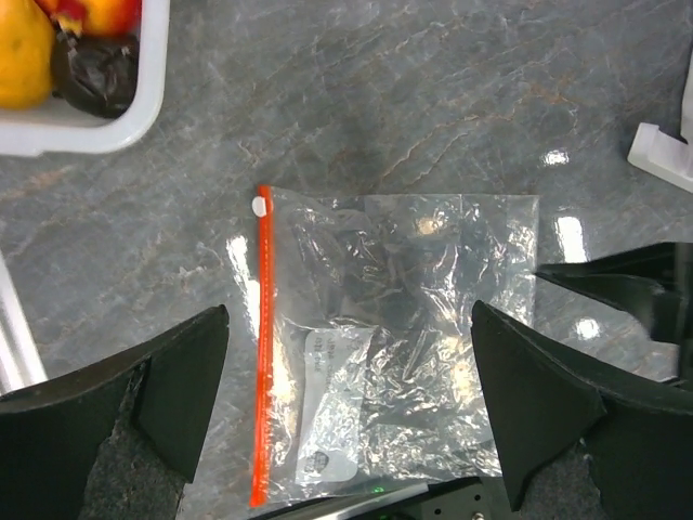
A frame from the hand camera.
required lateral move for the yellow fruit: Left
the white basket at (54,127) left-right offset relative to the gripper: 6.2 inches to the left
